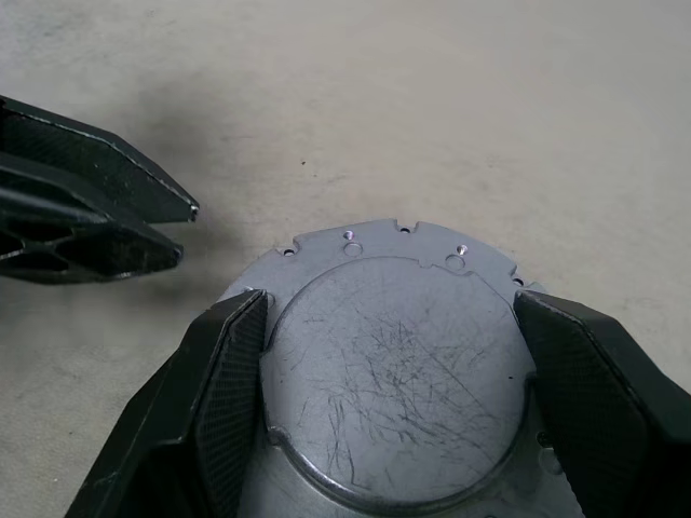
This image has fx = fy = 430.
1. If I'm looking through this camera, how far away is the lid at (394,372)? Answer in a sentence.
Measured from the camera, the lid at (394,372) is 89 mm away.
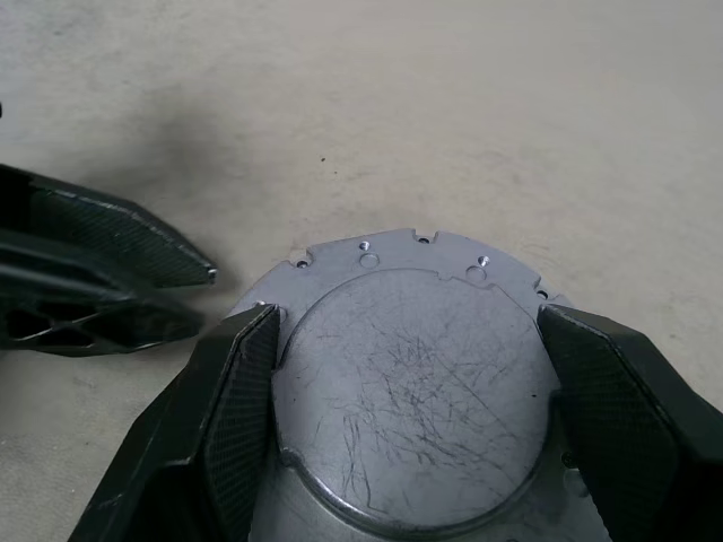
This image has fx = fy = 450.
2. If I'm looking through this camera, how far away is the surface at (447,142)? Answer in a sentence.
Measured from the camera, the surface at (447,142) is 177 mm away.
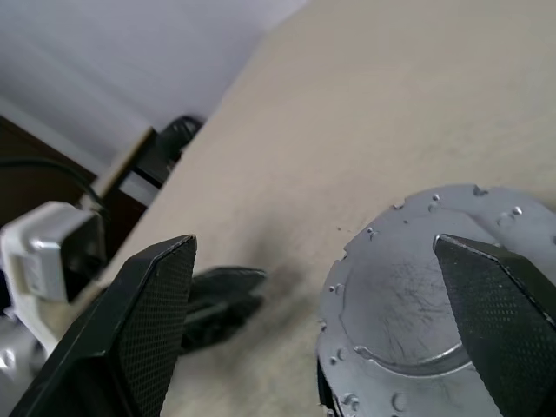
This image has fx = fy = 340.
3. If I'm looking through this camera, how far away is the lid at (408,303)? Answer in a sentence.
Measured from the camera, the lid at (408,303) is 109 mm away.
